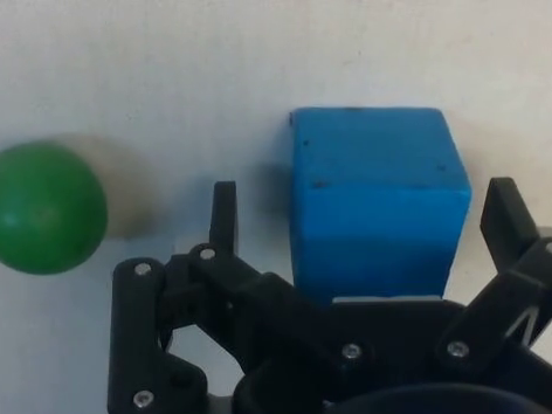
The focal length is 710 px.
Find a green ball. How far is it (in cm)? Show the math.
Position in the image: (38, 204)
Edge pixels: (8, 148), (68, 270)
Size in pixels = √((68 - 8)² + (270 - 148)²) = 136 px
True size ≈ 4.3 cm
Distance from the camera = focal length × true size / size in pixels = 710 × 4.3 / 136 = 22.4 cm
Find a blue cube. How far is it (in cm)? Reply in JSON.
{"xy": [381, 190], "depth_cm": 20.6}
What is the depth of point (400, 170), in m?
0.213
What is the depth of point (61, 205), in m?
0.225
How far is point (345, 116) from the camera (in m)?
0.239
